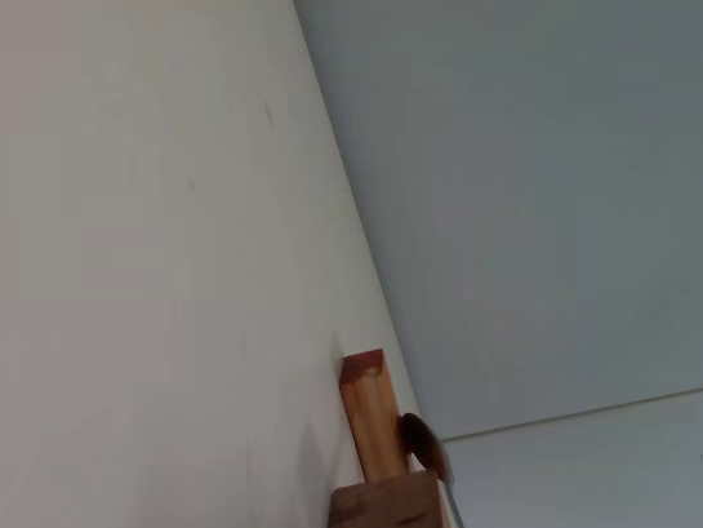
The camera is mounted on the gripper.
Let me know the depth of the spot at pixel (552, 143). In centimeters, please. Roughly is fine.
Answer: 53 centimeters
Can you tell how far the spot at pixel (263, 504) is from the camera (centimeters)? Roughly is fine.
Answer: 15 centimeters
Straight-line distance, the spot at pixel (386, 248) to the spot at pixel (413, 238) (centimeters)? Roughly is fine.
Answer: 2 centimeters
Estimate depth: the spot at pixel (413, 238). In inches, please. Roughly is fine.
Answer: 22 inches
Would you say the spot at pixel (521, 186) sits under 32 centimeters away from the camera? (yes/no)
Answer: No
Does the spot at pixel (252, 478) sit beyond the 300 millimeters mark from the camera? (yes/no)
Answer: No
